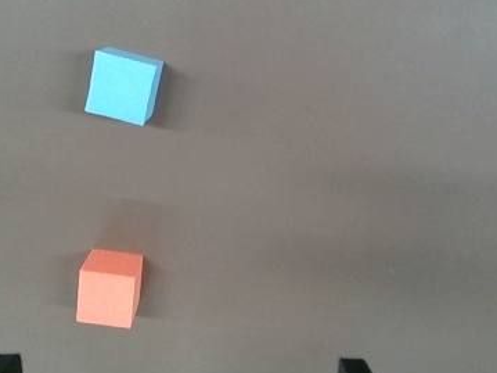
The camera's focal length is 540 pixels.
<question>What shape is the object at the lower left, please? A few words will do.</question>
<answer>Roughly a cube.</answer>
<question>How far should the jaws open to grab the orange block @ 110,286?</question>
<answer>0.067 meters</answer>
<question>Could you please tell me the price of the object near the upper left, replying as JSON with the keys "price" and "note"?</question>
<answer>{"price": null, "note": "Sorry, the price can't be told from this photo."}</answer>
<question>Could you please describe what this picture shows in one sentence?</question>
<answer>The picture shows a blue block and an orange block resting apart on a plain grey-brown surface, with two dark tips, probably the gripper's, at the bottom edge.</answer>
